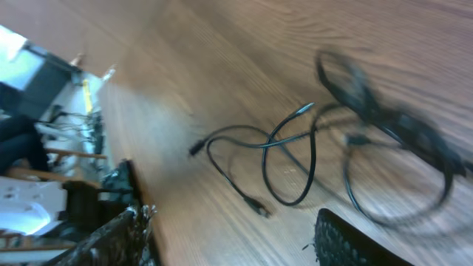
Query: How far forward, along the gripper's axis, is the plug at 253,203 from the tips of the jaws, in centimetres? Answer in a sentence.
Result: The forward distance from the fingertips along the approach axis to the plug at 253,203 is 21.7 cm.
Query: What's the sideways correction so the jaws line up with the plug at 253,203, in centimetres? Answer in a sentence.
Result: Compared with the fingertips, the plug at 253,203 sits off to the side by 2.8 cm right.
